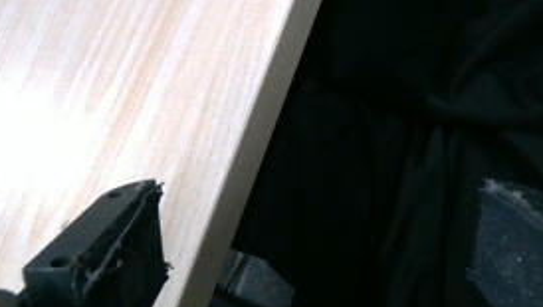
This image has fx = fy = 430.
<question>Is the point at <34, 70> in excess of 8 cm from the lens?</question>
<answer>Yes</answer>
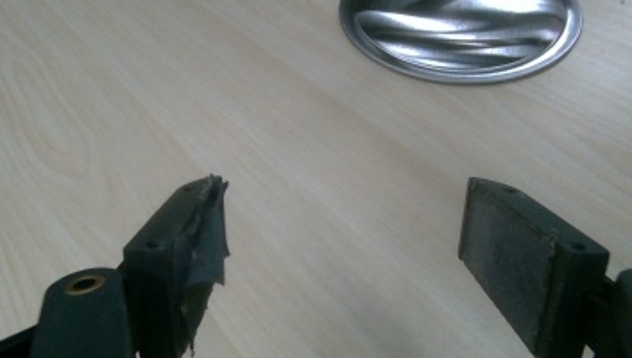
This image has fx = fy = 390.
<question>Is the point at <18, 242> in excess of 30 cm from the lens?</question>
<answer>No</answer>
